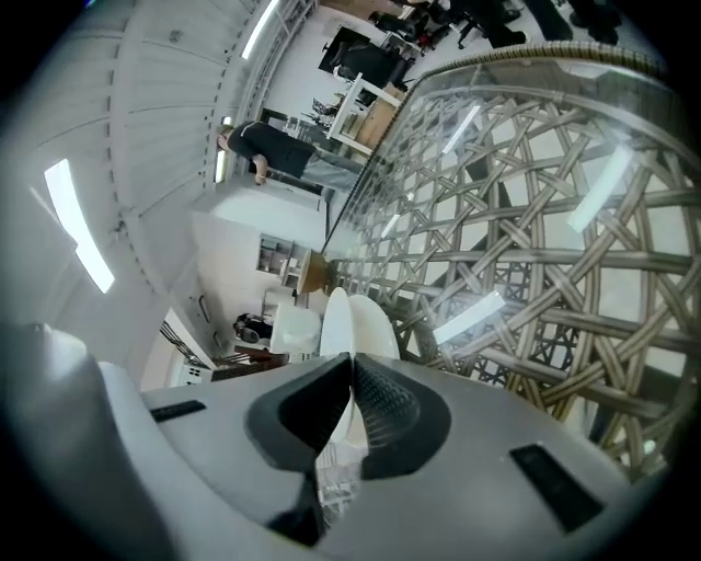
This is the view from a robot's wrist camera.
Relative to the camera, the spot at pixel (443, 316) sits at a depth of 0.11 m.
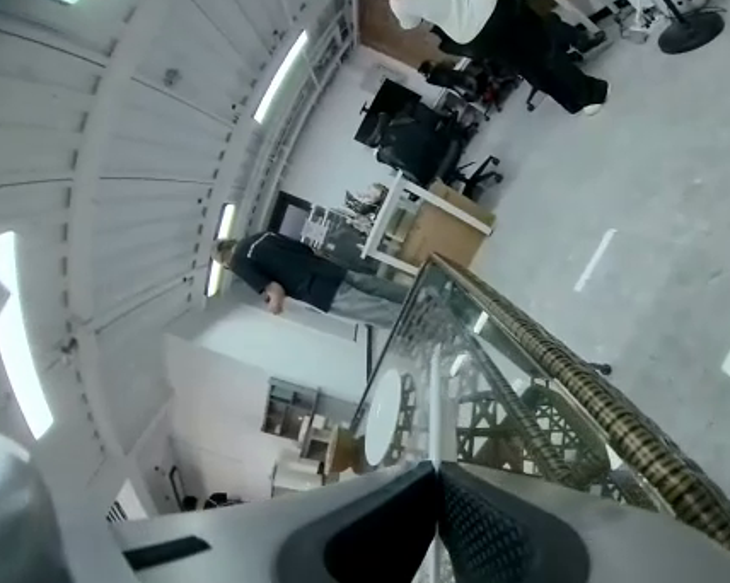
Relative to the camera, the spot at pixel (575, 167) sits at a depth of 1.07 m.
